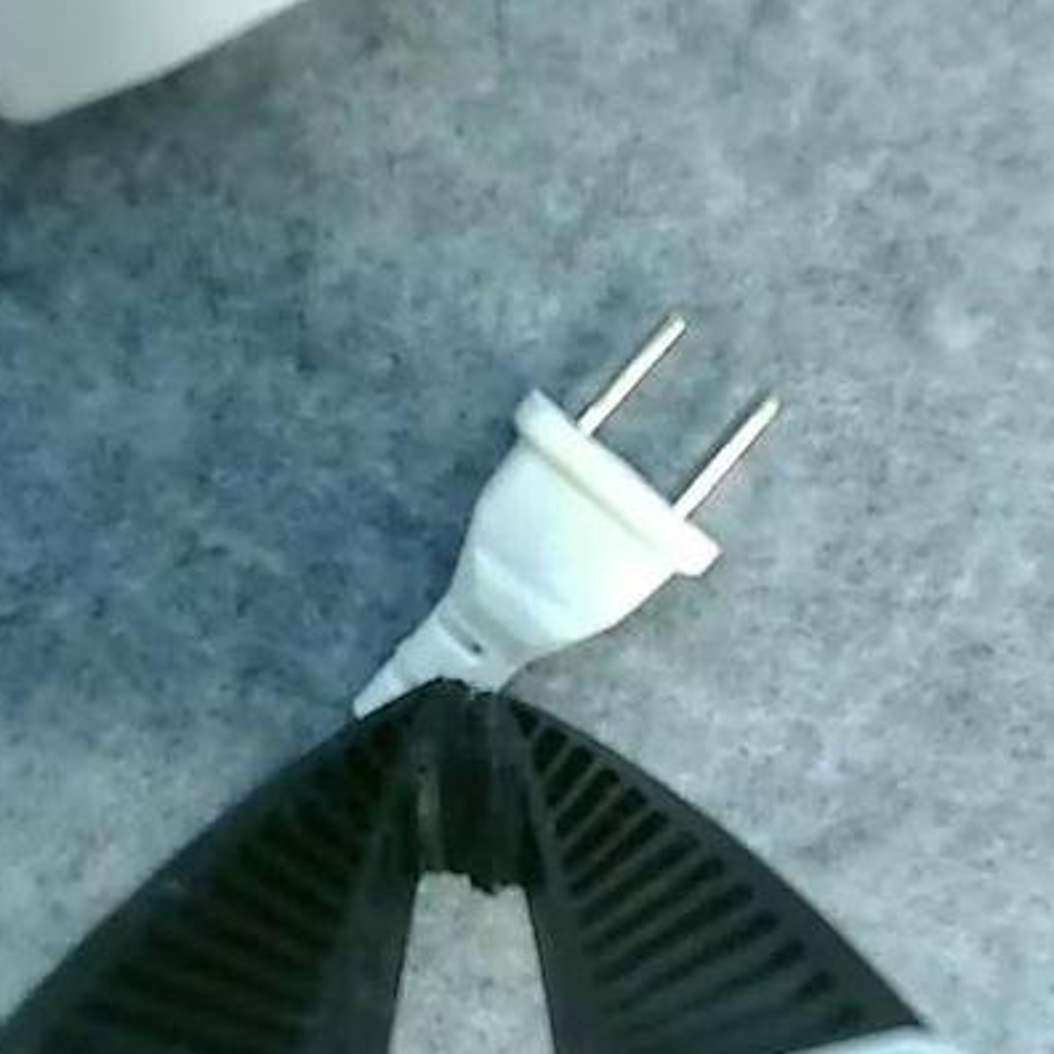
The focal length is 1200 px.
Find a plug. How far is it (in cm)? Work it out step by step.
Pixel: (576, 536)
Endpoints: (480, 497), (651, 593)
Apparent span = √((651 − 480)² + (593 − 497)²) = 196 px
Physical span ≈ 2.1 cm
Distance = focal length × physical span ÷ apparent span = 1200 × 2.1 ÷ 196 = 12.9 cm
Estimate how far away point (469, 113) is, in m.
0.127
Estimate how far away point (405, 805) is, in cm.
11.3
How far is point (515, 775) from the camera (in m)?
0.114
